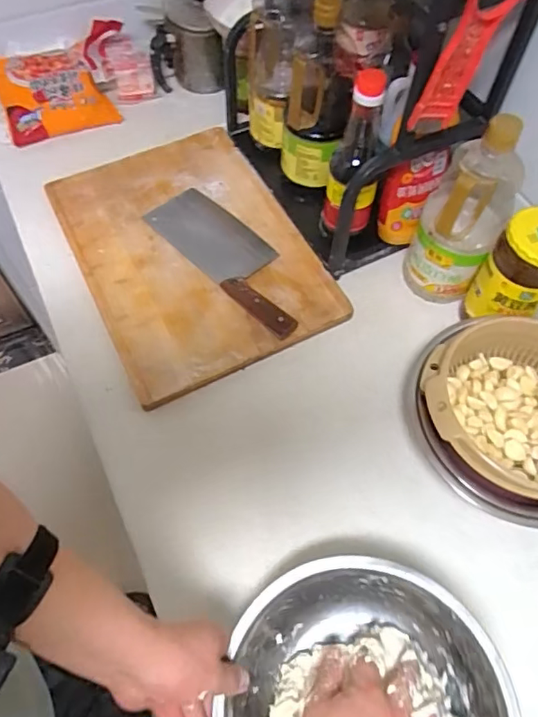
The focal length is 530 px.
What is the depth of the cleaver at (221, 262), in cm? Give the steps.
Edges: (159, 205), (298, 326)
Actual size ≈ 26.3 cm
Size in pixels = √((298 − 159)² + (326 − 205)²) = 184 px
Depth = focal length × actual size ÷ size in pixels = 530 × 26.3 ÷ 184 = 75.8 cm
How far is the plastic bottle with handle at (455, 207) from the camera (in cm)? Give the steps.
Edges: (520, 118), (418, 296)
Actual size ≈ 25.4 cm
Size in pixels = √((520 − 418)² + (296 − 118)²) = 205 px
Depth = focal length × actual size ÷ size in pixels = 530 × 25.4 ÷ 205 = 65.7 cm
